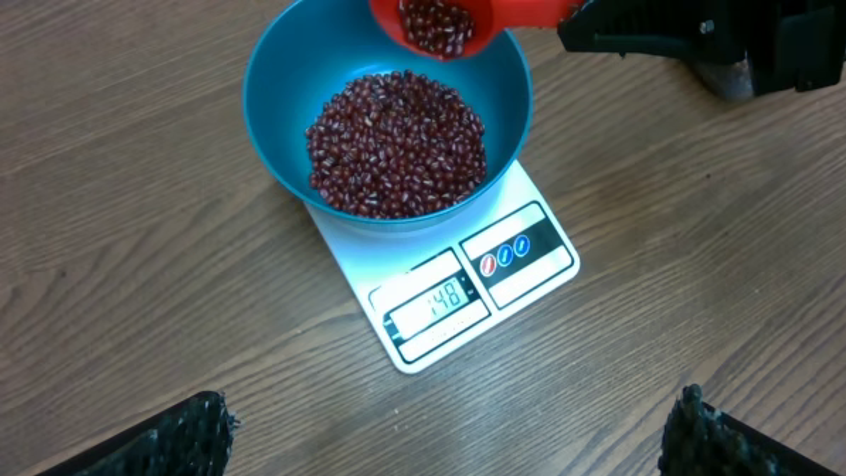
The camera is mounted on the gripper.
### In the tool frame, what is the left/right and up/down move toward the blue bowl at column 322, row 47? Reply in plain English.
In the gripper frame, pointing the fingers straight at the blue bowl at column 322, row 47 calls for a shift of 0.090 m to the left and 0.063 m up.

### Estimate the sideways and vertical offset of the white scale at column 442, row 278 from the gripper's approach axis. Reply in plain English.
Go 0.008 m to the left and 0.083 m down.

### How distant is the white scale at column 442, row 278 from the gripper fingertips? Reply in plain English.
Around 0.227 m to the white scale.

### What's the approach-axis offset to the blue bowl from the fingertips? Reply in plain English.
About 0.270 m along the axis.

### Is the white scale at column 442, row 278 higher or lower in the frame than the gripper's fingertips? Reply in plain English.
In the frame, the white scale at column 442, row 278 appears higher than the gripper's fingertips.

